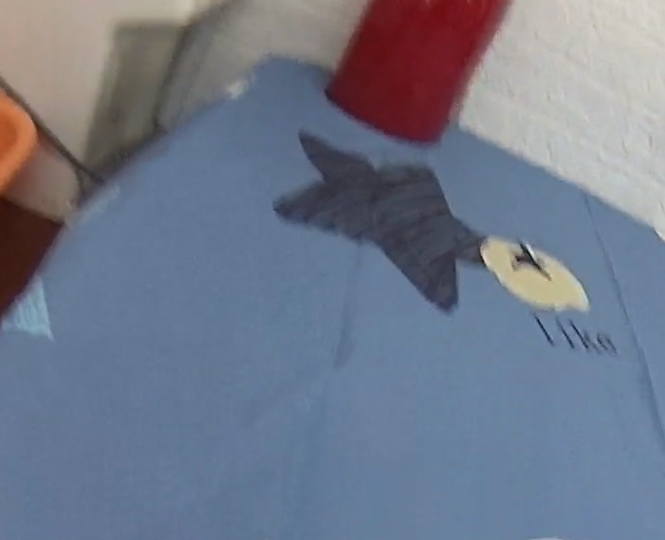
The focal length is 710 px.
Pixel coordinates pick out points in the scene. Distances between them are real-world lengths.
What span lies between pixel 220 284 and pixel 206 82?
507mm

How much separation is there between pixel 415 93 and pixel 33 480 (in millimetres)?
554

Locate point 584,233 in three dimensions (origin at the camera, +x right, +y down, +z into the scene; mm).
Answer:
(267, -43, 728)

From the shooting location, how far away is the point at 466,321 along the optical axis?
0.500 metres

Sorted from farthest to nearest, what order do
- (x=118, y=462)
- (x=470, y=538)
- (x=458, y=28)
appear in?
(x=458, y=28), (x=470, y=538), (x=118, y=462)

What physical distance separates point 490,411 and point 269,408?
0.147 meters

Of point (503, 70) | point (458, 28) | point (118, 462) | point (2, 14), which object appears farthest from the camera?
point (503, 70)

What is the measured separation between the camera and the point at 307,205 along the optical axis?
54.4 cm

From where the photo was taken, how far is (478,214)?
658mm

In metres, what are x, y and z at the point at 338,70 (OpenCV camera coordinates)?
(0.002, -0.213, 0.740)

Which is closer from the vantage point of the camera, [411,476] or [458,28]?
[411,476]

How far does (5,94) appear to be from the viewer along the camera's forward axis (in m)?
0.647

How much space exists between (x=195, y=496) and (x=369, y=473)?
9.5 centimetres

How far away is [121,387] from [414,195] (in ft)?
1.193

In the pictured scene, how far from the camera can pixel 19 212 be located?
0.692 m

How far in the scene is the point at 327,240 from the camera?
0.515m

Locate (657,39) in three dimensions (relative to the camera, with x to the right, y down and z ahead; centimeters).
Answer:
(36.6, -28.5, 74.2)

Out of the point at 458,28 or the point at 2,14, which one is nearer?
the point at 2,14

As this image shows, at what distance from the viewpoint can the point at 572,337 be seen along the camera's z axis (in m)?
0.541

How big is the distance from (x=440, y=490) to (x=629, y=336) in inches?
12.27

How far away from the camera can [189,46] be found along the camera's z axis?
2.758 feet

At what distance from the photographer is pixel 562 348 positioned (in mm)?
521

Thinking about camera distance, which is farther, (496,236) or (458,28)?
(458,28)
